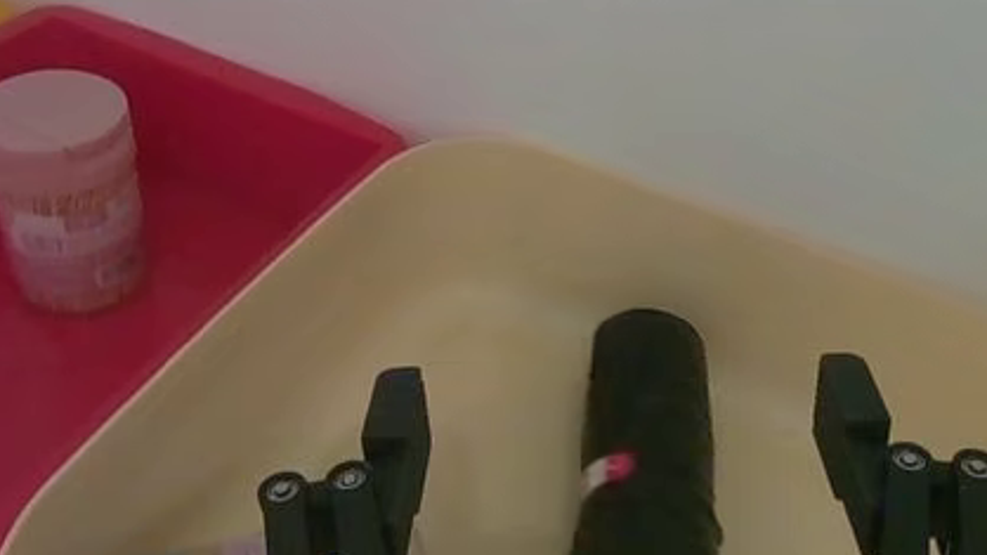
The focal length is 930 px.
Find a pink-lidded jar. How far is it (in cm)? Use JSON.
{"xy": [53, 138], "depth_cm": 30.7}
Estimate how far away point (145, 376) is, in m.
0.252
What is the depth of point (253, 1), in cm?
38.0
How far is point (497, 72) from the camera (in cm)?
36.5
